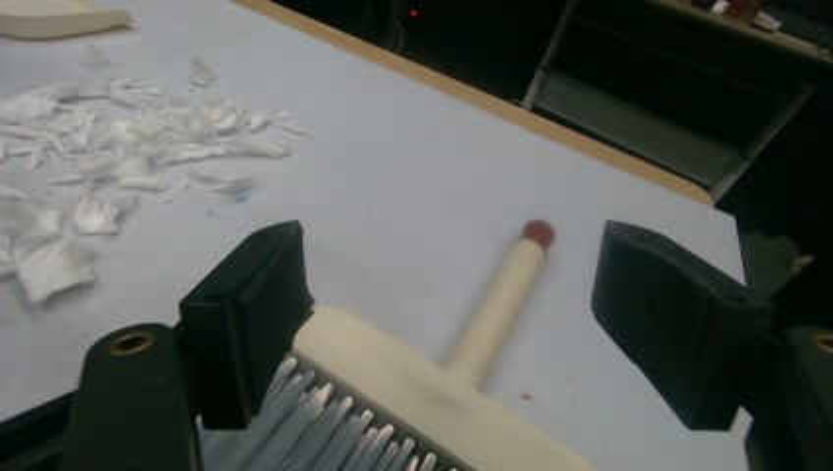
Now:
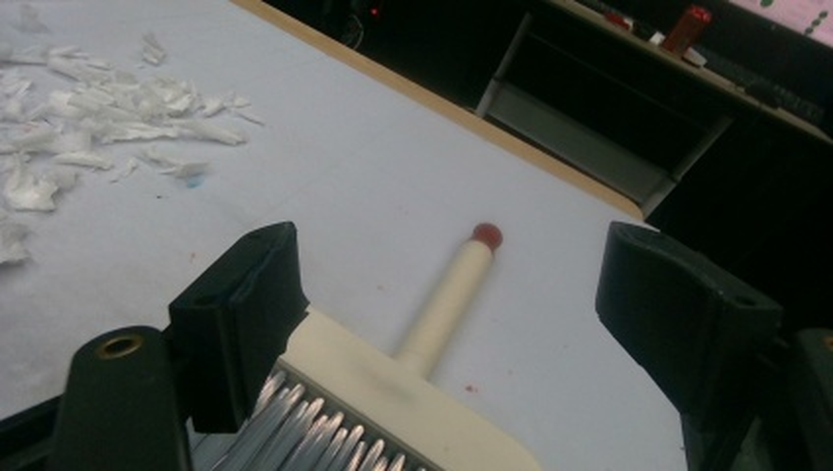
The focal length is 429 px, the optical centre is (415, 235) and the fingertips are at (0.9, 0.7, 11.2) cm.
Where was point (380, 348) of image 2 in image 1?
[428, 357]
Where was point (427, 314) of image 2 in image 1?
[477, 320]
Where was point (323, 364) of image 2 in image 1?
[369, 375]
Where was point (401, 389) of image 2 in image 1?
[451, 400]
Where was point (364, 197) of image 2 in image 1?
[407, 201]
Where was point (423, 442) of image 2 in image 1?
[476, 457]
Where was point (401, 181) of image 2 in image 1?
[445, 182]
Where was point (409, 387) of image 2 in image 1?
[460, 398]
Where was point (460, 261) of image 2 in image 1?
[510, 262]
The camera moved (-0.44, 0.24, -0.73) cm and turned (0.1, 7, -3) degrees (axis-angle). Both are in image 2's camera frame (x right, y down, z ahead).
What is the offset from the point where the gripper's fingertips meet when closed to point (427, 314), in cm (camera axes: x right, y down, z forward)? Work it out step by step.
Same point in image 1: (477, 320)
Lens distortion: small
Without the rotation = (477, 320) rotated by (-0.1, -7, 3) degrees = (420, 322)
Parallax in y = 322 - 314 = 8 px, too small to triangulate
Estimated depth ~ 24.5 cm
Right of the camera = (x - centre x) * depth / focal length = (427 - 415) * 24.5 / 429 = 0.7 cm
Down from the camera = (y - centre y) * depth / focal length = (314 - 235) * 24.5 / 429 = 4.5 cm
Offset = (right, down, depth) - fingertips = (0.7, 4.5, 24.5) - (0.9, 0.7, 11.2) = (-0.2, 3.8, 13.3) cm
Between the fingers? no
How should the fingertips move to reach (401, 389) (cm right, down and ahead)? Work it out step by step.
Same point in image 1: (451, 400)
Lens distortion: small
Without the rotation = (451, 400) rotated by (-0.1, -7, 3) degrees = (390, 401)
Parallax in y = 401 - 389 = 12 px
Pixels from centre = 401 - 235 = 166 px
Depth = (focal length * move down - pixels from centre * move ahead) / parallax = (429 * 0.24 - 166 * (-0.73)) / 12 = (102.96 - (-121.18)) / 12 = 224.14 / 12 = 18.7 cm
Right of the camera = (x - centre x) * depth / focal length = (401 - 415) * 18.7 / 429 = -0.6 cm
Down from the camera = (y - centre y) * depth / focal length = (389 - 235) * 18.7 / 429 = 6.7 cm
Offset = (right, down, depth) - fingertips = (-0.6, 6.7, 18.7) - (0.9, 0.7, 11.2) = (-1.5, 6.0, 7.5) cm
Between the fingers? no
